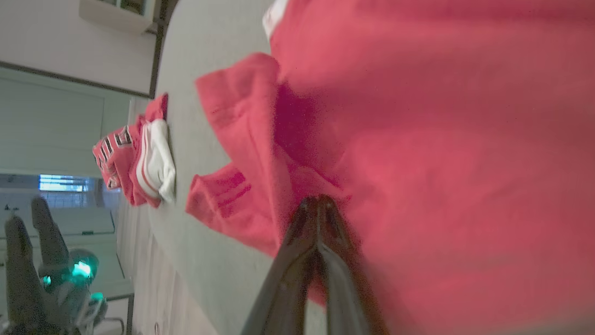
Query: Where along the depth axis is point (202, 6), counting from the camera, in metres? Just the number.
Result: 0.353
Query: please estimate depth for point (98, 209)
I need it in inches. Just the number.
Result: 122.1
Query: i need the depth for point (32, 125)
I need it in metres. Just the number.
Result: 2.352
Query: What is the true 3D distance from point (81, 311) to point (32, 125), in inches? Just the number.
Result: 117.0
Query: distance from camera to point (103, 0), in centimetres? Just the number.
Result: 165.5
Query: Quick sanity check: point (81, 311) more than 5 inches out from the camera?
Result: Yes
